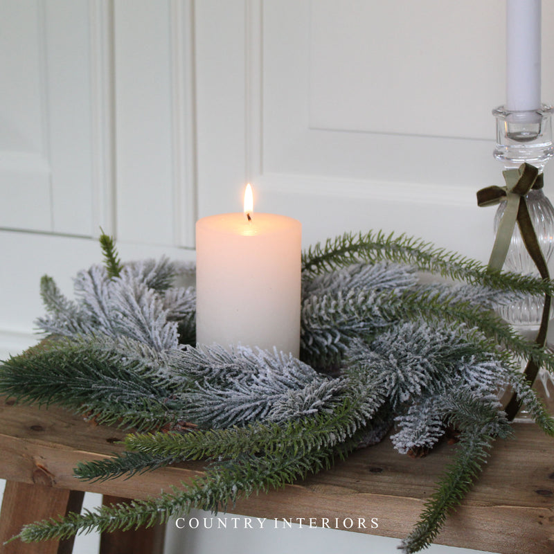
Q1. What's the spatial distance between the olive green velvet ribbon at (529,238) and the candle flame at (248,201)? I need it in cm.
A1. approximately 20.3 cm

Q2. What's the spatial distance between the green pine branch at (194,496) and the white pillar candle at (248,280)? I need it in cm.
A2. approximately 16.8 cm

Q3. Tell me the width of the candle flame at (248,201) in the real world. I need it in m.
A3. approximately 0.007 m

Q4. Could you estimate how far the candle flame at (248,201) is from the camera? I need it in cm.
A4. approximately 75.6 cm

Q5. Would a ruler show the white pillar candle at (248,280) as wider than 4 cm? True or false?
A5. true

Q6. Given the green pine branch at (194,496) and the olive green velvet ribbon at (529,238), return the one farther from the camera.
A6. the olive green velvet ribbon

